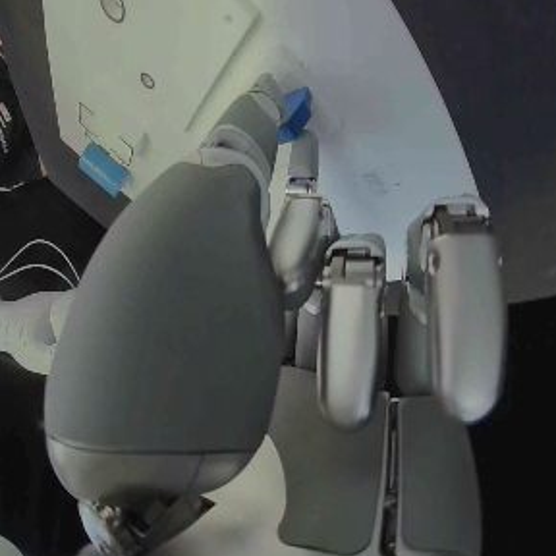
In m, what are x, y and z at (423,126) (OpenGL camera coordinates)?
(0.082, 0.062, -0.123)

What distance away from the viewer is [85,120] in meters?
0.188

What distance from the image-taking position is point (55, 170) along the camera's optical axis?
1.353 feet

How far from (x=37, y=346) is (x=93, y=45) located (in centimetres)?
32.8

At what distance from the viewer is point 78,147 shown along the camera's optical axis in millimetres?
279

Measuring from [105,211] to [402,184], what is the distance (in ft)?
1.734

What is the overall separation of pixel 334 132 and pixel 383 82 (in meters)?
0.039

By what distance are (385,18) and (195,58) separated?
105mm

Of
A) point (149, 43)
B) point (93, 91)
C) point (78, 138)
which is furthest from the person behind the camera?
point (78, 138)

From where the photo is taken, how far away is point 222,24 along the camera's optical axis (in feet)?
0.341

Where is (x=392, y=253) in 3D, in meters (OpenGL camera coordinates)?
(0.099, 0.014, -0.218)

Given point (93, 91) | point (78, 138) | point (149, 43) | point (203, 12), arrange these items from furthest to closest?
point (78, 138) > point (93, 91) > point (149, 43) > point (203, 12)

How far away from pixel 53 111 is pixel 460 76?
43.0 cm

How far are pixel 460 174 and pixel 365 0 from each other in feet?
0.331

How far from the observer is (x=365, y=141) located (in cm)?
14.4

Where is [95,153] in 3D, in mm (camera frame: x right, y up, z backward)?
(-213, 110, -246)

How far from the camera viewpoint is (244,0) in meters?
0.095

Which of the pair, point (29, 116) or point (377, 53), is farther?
point (29, 116)

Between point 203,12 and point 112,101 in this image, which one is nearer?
point 203,12

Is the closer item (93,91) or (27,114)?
(93,91)

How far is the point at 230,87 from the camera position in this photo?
143 millimetres

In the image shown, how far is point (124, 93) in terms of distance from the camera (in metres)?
0.169

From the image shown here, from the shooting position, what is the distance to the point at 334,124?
0.141 meters
